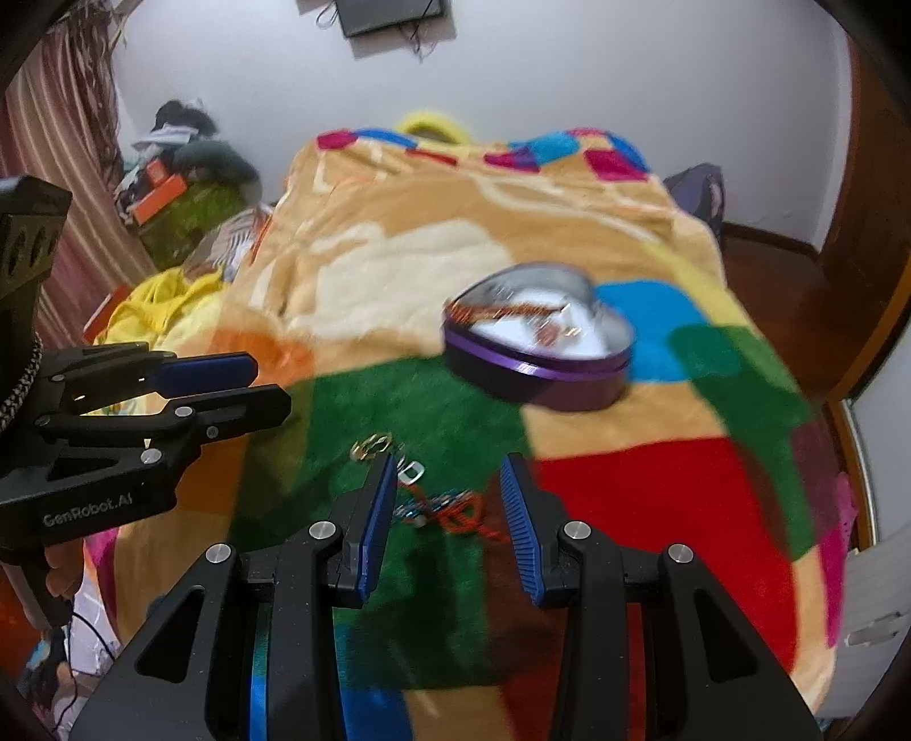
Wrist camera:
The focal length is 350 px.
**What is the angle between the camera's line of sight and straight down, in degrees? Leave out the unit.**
46

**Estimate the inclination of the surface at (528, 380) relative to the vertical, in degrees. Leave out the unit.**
5

